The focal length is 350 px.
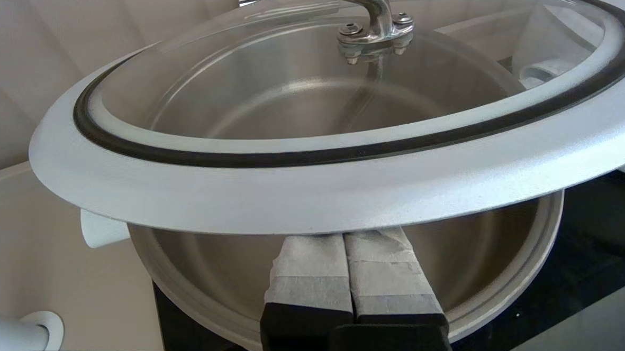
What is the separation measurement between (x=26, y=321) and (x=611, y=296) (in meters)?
0.52

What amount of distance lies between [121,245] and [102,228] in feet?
0.33

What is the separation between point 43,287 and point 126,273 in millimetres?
80

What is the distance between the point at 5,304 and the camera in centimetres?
31.7

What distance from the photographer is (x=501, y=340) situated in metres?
0.28

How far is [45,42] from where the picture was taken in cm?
34.8

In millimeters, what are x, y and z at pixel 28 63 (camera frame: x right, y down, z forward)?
(-300, -119, 355)

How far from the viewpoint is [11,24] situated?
32.8 centimetres

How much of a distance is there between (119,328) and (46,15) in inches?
12.25

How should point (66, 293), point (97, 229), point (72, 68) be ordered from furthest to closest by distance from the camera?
1. point (72, 68)
2. point (66, 293)
3. point (97, 229)

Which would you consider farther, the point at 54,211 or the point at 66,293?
the point at 54,211

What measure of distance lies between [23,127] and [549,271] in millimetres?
579

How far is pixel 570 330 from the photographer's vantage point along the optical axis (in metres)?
0.28

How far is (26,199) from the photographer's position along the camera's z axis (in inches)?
15.24

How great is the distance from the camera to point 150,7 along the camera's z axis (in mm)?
363

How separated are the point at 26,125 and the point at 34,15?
0.13 meters

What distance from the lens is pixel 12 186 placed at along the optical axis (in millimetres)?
384

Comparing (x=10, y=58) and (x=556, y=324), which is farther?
(x=10, y=58)

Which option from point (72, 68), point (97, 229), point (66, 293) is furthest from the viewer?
point (72, 68)

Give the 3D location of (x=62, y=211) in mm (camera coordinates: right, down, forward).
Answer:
(-277, 40, 372)

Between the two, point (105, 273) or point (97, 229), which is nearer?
point (97, 229)

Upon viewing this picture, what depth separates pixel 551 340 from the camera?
27.9cm

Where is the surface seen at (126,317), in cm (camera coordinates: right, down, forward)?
(-16.7, 12.8, 30.2)
